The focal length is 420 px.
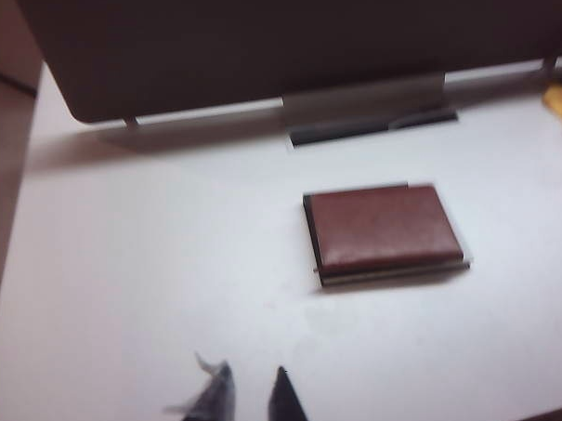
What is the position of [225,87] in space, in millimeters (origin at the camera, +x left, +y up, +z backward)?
(111, 244, -846)

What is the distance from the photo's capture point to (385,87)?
0.906m

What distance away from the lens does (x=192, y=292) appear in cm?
65.1

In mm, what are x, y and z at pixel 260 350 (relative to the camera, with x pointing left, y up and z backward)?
(29, -197, -592)

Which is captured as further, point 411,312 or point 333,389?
point 411,312

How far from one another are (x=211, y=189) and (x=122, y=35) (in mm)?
293

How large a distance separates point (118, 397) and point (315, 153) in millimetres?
537

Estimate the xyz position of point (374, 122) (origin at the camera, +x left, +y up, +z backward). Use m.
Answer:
(-0.202, 0.190, -0.904)

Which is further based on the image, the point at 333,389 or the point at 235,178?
the point at 235,178

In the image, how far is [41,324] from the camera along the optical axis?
619mm

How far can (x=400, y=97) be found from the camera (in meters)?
0.935

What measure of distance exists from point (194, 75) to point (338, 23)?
285 mm

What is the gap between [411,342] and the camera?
1.963 feet

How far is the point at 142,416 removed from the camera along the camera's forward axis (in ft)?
1.770

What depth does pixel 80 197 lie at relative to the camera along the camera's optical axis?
77.2cm

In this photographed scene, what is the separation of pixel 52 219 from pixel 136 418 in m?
0.381

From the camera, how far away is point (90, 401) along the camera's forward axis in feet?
1.810

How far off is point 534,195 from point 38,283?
86.0 cm

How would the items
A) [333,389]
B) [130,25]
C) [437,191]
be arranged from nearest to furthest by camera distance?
[333,389]
[130,25]
[437,191]

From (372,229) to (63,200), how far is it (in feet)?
1.789

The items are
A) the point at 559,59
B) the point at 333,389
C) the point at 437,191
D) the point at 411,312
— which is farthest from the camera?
the point at 559,59

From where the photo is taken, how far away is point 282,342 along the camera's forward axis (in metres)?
0.599
